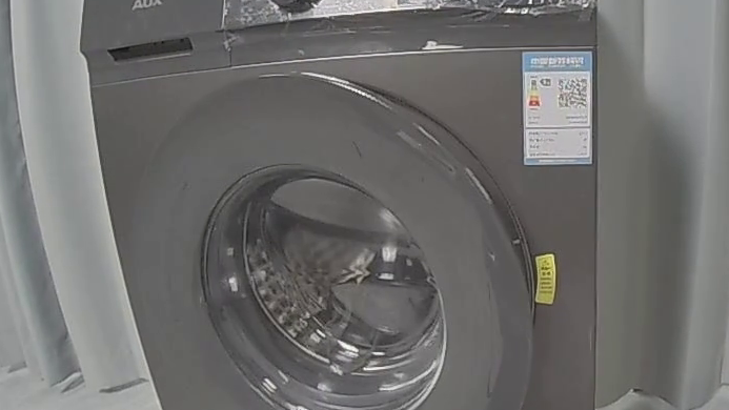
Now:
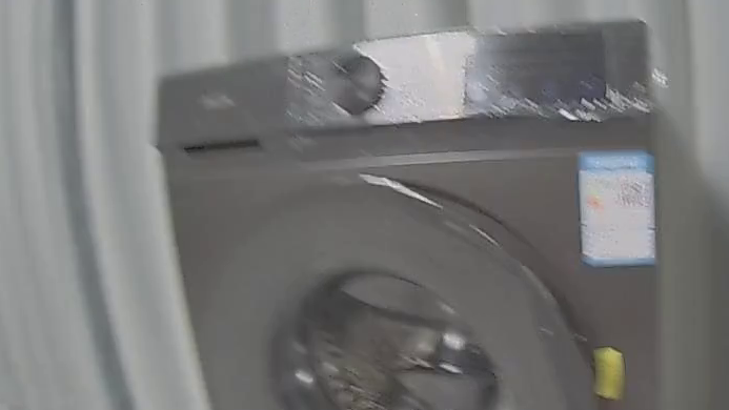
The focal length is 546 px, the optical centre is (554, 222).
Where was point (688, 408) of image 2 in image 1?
[627, 331]
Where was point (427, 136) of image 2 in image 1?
[363, 31]
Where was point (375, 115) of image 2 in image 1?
[310, 11]
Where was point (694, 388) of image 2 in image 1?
[633, 311]
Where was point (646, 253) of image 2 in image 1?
[583, 154]
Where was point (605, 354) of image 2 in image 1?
[542, 260]
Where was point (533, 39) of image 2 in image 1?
out of view
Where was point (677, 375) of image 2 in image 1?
[617, 298]
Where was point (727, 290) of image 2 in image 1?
[667, 214]
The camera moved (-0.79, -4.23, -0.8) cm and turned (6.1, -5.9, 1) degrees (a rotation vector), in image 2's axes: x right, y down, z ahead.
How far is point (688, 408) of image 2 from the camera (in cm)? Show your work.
In image 1: (627, 331)
Lens distortion: too large to triangulate
Depth ~ 104.8 cm
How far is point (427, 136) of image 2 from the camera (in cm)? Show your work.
In image 1: (363, 31)
Lens distortion: too large to triangulate
Depth ~ 53.5 cm
